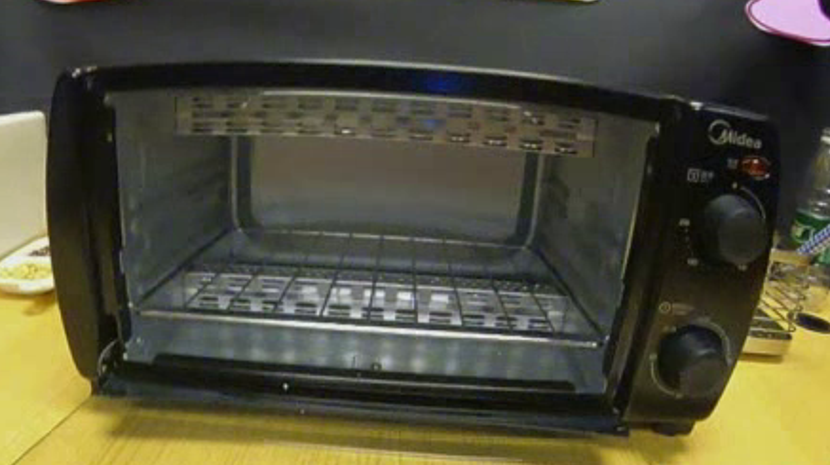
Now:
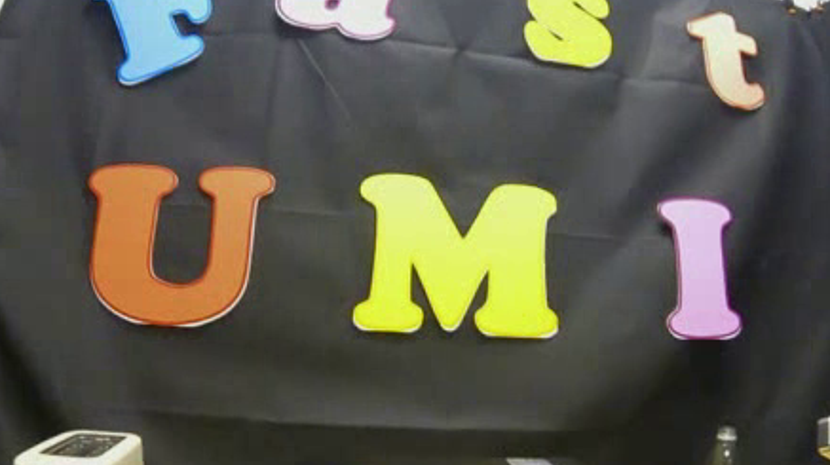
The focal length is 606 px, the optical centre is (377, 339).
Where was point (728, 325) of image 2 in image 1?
[822, 31]
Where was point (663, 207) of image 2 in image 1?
out of view
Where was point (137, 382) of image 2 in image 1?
[65, 78]
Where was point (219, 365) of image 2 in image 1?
[162, 37]
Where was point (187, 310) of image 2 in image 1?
out of view
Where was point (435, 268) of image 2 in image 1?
out of view
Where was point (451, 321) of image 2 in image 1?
out of view
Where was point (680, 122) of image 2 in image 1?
out of view
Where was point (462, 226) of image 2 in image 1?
out of view
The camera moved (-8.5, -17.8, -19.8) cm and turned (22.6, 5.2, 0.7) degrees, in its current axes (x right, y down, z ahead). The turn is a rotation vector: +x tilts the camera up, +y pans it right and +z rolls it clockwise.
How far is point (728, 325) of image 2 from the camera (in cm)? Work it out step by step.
Match in image 1: (822, 31)
Lens distortion: too large to triangulate
Depth ≈ 92.5 cm
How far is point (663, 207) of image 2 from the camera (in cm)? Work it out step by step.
Match in image 1: out of view, so can't triangulate
Depth ≈ 95.1 cm
